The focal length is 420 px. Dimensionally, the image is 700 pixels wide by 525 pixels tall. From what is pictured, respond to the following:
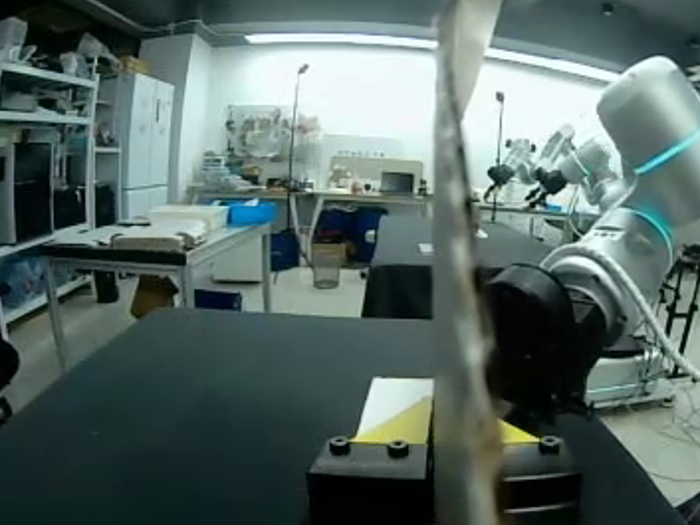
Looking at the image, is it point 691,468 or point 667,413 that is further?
point 667,413

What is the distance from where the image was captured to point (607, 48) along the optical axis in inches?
144.69

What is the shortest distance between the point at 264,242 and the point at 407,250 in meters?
1.190

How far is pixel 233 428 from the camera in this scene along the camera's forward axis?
0.419 meters

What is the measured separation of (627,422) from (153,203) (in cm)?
412.0

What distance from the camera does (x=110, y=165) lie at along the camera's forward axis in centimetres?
315.6

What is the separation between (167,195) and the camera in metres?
4.071

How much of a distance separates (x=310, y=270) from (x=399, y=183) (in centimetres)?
125.4

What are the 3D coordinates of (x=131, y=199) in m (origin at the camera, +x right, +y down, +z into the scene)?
(-1.996, -0.542, 3.368)

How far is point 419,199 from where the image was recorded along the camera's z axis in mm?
4089

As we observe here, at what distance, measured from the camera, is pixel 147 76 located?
3.372 meters

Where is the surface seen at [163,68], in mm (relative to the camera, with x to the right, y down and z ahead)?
(-2123, -2024, 3852)

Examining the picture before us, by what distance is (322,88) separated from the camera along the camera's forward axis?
4.349 metres

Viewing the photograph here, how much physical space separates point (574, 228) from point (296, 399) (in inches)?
145.71

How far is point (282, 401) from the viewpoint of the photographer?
1.571 feet

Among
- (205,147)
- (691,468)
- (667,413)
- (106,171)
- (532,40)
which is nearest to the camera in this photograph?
(691,468)

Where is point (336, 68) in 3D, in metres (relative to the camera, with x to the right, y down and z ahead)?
(-0.234, -2.141, 4.300)

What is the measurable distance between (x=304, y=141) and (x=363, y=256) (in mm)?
1438

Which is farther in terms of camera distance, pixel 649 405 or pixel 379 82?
pixel 379 82

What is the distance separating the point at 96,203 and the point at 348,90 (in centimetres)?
283.9

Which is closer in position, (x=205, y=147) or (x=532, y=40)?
(x=532, y=40)

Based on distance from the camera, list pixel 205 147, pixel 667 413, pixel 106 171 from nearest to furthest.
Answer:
pixel 667 413 → pixel 106 171 → pixel 205 147

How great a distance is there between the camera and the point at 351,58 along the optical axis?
426.2 centimetres
